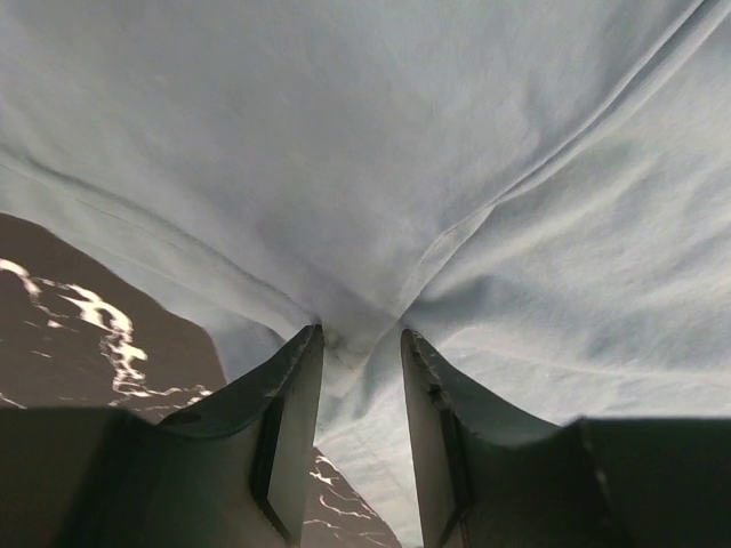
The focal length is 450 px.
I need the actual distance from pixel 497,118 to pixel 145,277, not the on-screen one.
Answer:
13.0 cm.
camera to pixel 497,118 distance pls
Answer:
12.2 cm.
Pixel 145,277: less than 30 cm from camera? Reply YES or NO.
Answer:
YES.
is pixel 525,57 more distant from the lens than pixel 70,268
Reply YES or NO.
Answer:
NO.
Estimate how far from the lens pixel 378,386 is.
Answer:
18.7 cm.
